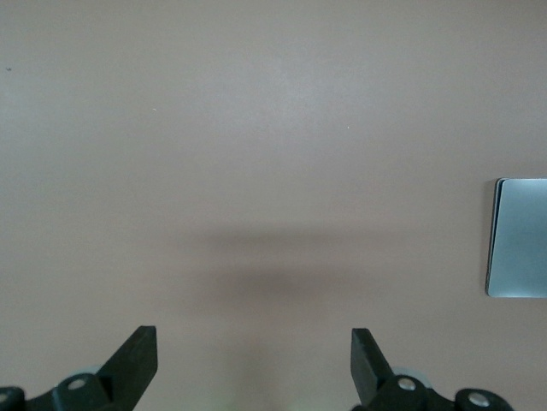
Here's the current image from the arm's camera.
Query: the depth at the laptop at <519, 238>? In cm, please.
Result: 56 cm.
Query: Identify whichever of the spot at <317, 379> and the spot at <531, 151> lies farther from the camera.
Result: The spot at <317, 379> is farther.
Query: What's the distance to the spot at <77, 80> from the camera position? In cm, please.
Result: I'd say 56 cm.
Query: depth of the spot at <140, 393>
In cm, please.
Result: The spot at <140, 393> sits about 13 cm away.
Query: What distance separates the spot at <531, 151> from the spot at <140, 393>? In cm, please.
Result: Straight line: 65 cm.
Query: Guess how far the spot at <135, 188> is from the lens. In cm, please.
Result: Its depth is about 59 cm.
